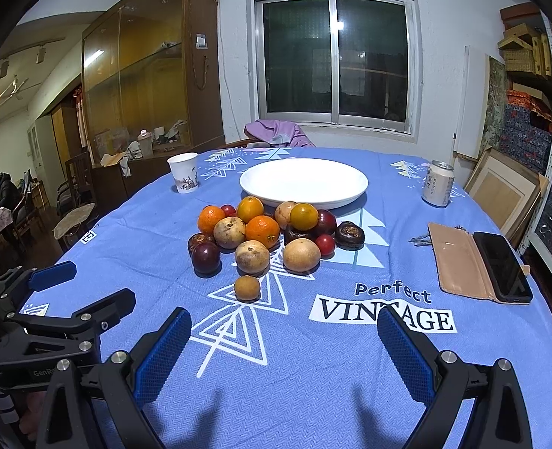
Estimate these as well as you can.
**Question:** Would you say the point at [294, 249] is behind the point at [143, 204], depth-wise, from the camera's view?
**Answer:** nope

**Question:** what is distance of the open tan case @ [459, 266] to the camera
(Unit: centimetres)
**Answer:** approximately 24.9 centimetres

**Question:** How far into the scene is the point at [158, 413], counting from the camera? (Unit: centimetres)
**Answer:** approximately 12.5 centimetres

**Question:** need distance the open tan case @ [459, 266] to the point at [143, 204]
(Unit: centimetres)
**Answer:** approximately 61.7 centimetres

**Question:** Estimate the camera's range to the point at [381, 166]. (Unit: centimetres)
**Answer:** approximately 61.4 centimetres

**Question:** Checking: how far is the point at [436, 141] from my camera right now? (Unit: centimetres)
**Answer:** approximately 123.5 centimetres

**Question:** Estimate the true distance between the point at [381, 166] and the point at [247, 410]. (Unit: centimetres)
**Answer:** approximately 66.3 centimetres

